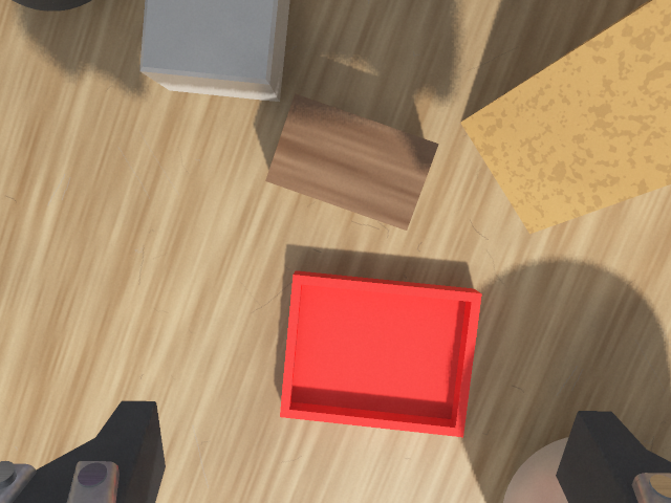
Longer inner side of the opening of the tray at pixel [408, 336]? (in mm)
62
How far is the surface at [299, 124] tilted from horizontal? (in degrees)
0
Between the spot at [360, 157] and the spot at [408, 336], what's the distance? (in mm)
72
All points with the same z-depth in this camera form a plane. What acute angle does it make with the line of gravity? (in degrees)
84
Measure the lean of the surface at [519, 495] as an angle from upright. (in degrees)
9
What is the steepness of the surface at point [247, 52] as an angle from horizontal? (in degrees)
0
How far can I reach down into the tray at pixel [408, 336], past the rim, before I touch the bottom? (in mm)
8
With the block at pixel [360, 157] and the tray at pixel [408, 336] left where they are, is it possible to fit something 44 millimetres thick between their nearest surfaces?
No.
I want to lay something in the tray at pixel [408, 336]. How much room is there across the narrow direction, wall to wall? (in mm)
47
